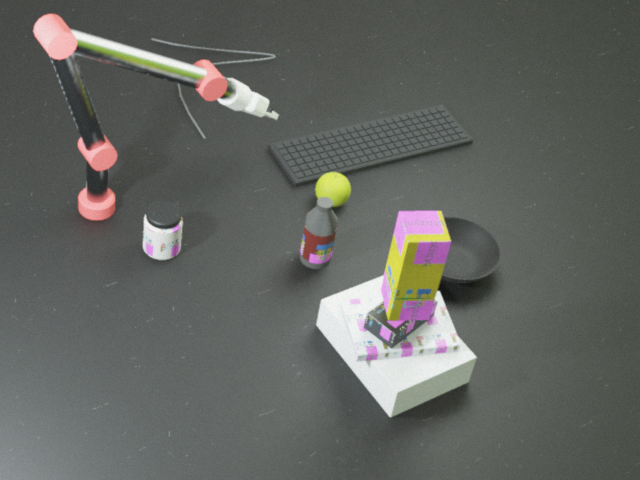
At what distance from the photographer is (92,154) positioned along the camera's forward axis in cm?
235.1

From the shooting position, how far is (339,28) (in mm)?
3034

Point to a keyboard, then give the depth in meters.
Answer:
[369, 144], 2.713 meters

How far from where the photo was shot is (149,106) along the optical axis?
273.4cm

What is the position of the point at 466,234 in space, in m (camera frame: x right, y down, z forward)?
(0.292, -0.011, 2.542)

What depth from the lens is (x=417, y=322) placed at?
2.235 metres

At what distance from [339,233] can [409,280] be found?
1.364 ft

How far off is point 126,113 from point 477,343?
2.973 ft

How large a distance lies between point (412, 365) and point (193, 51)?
3.407ft

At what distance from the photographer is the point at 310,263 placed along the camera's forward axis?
8.014 feet

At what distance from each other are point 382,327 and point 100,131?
2.075 feet

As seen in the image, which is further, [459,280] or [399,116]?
[399,116]

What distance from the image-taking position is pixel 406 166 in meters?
2.703

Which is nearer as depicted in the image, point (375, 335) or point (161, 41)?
point (375, 335)

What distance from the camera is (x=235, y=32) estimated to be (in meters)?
2.968

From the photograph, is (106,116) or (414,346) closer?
(414,346)

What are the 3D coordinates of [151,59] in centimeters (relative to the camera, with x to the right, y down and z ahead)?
(-29.9, -32.0, 226.4)

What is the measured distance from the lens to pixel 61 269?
7.752ft

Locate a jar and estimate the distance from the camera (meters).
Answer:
[162, 230], 2.358 meters
